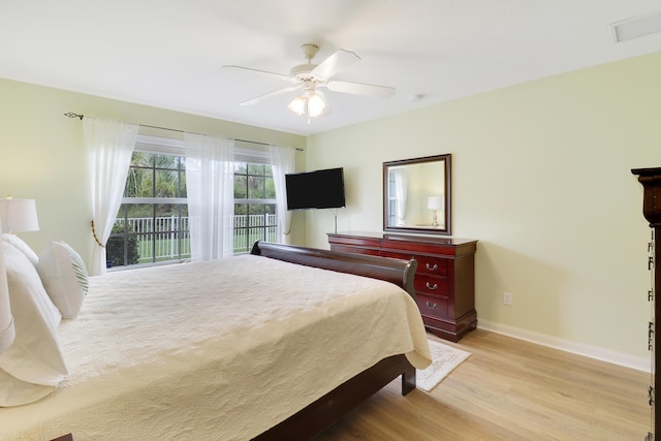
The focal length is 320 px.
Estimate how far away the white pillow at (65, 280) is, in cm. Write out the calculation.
Edge pixels: (45, 246), (79, 313)
Real size: about 34.3 cm
Size in pixels = sqrt((79 - 45)^2 + (313 - 246)^2) = 75 px
Distance from the camera = focal length * real size / size in pixels = 320 * 34.3 / 75 = 146.3 cm
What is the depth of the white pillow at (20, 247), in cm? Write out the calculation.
Edge pixels: (2, 234), (38, 262)
Real size: about 24.2 cm
Size in pixels = sqrt((38 - 2)^2 + (262 - 234)^2) = 46 px
Distance from the camera = focal length * real size / size in pixels = 320 * 24.2 / 46 = 168.3 cm
